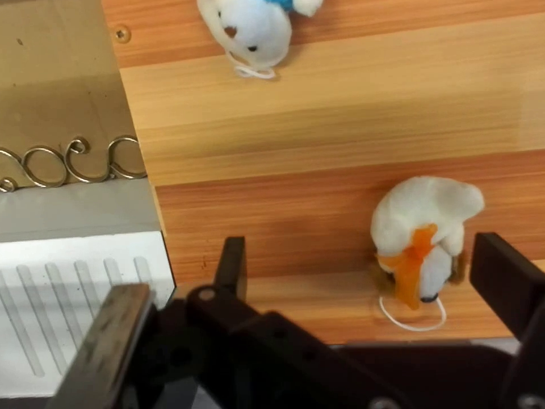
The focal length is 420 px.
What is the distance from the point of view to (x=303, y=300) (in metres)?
0.258

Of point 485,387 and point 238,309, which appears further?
point 238,309

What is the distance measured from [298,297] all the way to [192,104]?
130mm

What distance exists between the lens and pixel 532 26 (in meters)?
0.184

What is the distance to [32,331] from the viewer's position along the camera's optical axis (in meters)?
0.293

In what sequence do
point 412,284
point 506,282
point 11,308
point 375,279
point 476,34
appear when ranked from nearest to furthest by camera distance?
point 506,282 → point 476,34 → point 412,284 → point 375,279 → point 11,308

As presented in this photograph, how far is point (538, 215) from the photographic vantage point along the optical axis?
0.218m

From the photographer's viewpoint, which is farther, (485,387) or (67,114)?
(67,114)

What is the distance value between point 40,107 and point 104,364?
0.305 metres

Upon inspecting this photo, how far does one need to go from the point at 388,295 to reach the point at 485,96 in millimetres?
124

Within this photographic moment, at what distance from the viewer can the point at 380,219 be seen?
0.209m

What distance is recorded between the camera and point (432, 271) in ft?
0.695

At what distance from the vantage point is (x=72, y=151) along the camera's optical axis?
0.350m

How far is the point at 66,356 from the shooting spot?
30.1cm

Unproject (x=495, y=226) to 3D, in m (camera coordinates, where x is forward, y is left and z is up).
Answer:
(0.224, -0.123, -0.012)

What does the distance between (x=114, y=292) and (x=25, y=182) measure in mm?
304

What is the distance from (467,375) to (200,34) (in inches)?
7.23

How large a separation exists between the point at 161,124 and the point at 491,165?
0.572ft

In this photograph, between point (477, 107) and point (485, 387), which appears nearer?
point (485, 387)

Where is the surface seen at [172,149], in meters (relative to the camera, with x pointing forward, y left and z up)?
(0.230, 0.054, 0.030)

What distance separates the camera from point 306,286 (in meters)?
0.254

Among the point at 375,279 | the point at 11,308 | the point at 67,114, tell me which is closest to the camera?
the point at 375,279

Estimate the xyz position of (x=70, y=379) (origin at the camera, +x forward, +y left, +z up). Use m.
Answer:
(0.085, 0.040, -0.035)
